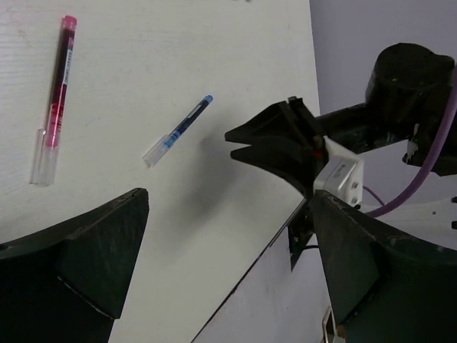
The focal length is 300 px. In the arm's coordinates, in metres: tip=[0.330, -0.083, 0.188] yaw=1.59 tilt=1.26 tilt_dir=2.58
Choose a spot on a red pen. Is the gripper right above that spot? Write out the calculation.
Red pen: at (48, 136)
Where the gripper would land: (44, 185)
Error right in the picture ≈ 0.000 m
Error up in the picture ≈ 0.040 m
Picture right, in the arm's axes = (cos(yaw), sin(yaw)) = (cos(1.59), sin(1.59)) = (-0.019, 1.000)
Picture up, in the arm's axes = (-sin(yaw), cos(yaw)) = (-1.000, -0.019)
Move = error right × picture right + error up × picture up = 0.000 × (-0.019, 1.000) + 0.040 × (-1.000, -0.019) = (-0.040, -0.001) m
Goal = tip + move = (0.330, -0.083) + (-0.040, -0.001) = (0.290, -0.084) m
Length of the move = √((-0.040)² + (-0.001)²) = 0.040 m
Lined up (within 0.02 m)? 0.040 ≥ 0.02, so no
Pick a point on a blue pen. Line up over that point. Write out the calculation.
Blue pen: at (166, 143)
Where the gripper would land: (44, 185)
Error right in the picture ≈ 0.130 m
Error up in the picture ≈ 0.045 m
Picture right, in the arm's axes = (cos(yaw), sin(yaw)) = (cos(1.59), sin(1.59)) = (-0.019, 1.000)
Picture up, in the arm's axes = (-sin(yaw), cos(yaw)) = (-1.000, -0.019)
Move = error right × picture right + error up × picture up = 0.130 × (-0.019, 1.000) + 0.045 × (-1.000, -0.019) = (-0.047, 0.129) m
Goal = tip + move = (0.330, -0.083) + (-0.047, 0.129) = (0.283, 0.046) m
Length of the move = √((-0.047)² + 0.129²) = 0.137 m
Lined up to begin with (within 0.02 m)? 0.137 ≥ 0.02, so no
